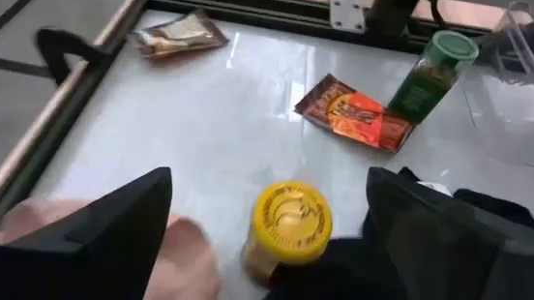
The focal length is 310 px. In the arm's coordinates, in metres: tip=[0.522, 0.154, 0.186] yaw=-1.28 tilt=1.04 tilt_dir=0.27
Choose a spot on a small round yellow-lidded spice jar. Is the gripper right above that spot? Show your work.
Small round yellow-lidded spice jar: pixel (289, 230)
Spot straight below the gripper: (249, 299)
Error right in the picture: about 0.019 m
Error up in the picture: about 0.015 m
Picture right, in the arm's axes = (cos(yaw), sin(yaw)) = (cos(-1.28), sin(-1.28)) = (0.287, -0.958)
Picture up, in the arm's axes = (-sin(yaw), cos(yaw)) = (0.958, 0.287)
Move = error right * picture right + error up * picture up = 0.019 * (0.287, -0.958) + 0.015 * (0.958, 0.287) = (0.020, -0.014) m
Goal = tip + move = (0.522, 0.154) + (0.020, -0.014) = (0.542, 0.140) m
Length of the move = sqrt(0.020^2 + (-0.014)^2) = 0.024 m
Lined up (within 0.02 m)? 0.024 >= 0.02, so no
